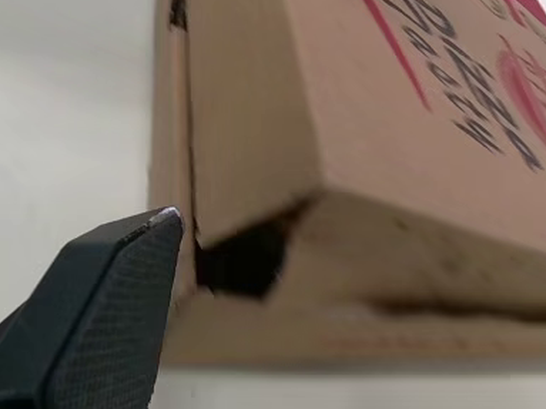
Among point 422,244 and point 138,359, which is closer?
point 138,359

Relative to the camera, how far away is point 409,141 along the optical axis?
0.377 ft

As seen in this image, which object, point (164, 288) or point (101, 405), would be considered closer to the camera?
point (101, 405)

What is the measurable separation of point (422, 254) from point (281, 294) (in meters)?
0.030

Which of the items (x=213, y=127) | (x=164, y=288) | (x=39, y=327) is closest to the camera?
(x=39, y=327)

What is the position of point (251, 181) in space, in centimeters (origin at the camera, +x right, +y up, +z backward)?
(-0.4, 0.4, -10.4)

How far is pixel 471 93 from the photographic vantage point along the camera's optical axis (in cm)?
15.5

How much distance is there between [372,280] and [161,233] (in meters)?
0.047

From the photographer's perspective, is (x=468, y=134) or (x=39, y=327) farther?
(x=468, y=134)

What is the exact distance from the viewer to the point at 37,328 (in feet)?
0.214

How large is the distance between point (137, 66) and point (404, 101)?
11.0 cm

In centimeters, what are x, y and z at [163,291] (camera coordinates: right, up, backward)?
(-1.8, -1.4, -9.5)

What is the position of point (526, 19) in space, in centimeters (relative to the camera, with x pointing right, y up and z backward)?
(11.8, 8.6, -24.5)

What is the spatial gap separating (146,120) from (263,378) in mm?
90

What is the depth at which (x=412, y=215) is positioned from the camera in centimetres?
10.0

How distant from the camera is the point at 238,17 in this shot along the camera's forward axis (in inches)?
5.28

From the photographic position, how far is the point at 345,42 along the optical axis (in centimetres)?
12.4

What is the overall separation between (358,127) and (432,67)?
0.187 ft

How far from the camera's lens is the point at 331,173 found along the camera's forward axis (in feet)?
0.297

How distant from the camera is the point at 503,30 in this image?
0.700ft

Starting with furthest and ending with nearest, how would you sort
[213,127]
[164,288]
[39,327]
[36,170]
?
[36,170] > [213,127] > [164,288] > [39,327]

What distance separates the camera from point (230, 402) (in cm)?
14.5
